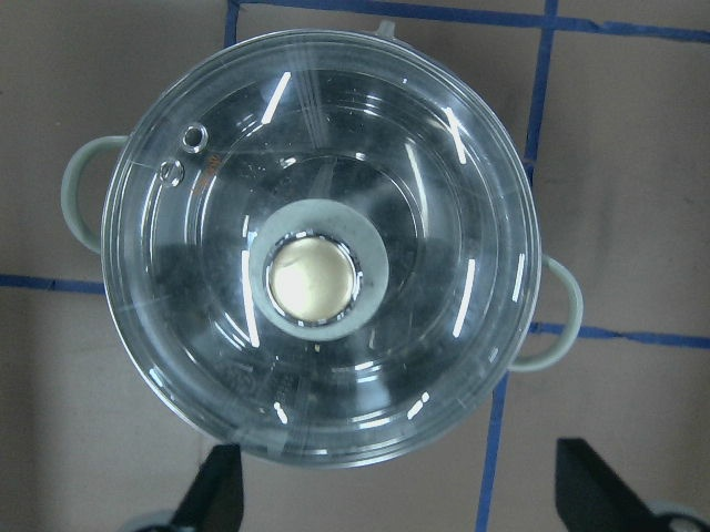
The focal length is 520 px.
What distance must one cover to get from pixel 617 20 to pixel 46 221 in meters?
0.482

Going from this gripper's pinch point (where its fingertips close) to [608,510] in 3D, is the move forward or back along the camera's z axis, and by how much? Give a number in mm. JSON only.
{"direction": "back", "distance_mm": 47}

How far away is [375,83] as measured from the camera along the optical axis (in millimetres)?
294

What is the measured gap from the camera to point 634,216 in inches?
16.28

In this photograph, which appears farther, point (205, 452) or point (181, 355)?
point (205, 452)

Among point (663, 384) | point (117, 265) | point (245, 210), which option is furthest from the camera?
point (663, 384)

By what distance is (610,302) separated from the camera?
16.71 inches

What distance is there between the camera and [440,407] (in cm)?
30.4

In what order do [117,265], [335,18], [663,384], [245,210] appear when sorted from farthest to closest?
[663,384], [335,18], [245,210], [117,265]

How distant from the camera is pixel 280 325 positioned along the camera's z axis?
0.242 metres

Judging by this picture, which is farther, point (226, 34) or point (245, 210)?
point (226, 34)

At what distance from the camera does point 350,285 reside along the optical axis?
0.749 feet

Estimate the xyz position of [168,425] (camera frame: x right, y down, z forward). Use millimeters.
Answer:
(-165, 139, 449)

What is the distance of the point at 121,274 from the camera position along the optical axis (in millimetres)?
296

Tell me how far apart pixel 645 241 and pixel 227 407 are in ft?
1.129

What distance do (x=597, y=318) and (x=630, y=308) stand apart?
0.092ft

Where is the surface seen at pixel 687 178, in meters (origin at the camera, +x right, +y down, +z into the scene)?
(0.262, -0.069, 0.408)

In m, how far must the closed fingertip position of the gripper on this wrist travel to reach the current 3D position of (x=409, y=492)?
0.327

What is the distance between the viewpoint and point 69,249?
1.410 ft

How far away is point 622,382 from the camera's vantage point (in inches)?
17.11

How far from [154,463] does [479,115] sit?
1.297 ft

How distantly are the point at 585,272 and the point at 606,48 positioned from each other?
17.5 cm

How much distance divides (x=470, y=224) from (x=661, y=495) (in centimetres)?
32.4

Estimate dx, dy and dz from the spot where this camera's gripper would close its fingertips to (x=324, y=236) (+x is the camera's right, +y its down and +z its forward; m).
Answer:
(-0.026, -0.071, 0.070)

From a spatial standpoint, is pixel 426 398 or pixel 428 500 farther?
pixel 428 500

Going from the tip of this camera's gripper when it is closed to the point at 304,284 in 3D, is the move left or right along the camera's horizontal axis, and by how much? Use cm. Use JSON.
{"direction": "left", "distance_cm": 3.5}

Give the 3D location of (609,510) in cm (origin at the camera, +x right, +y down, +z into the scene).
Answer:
(5.6, 5.4, 11.3)
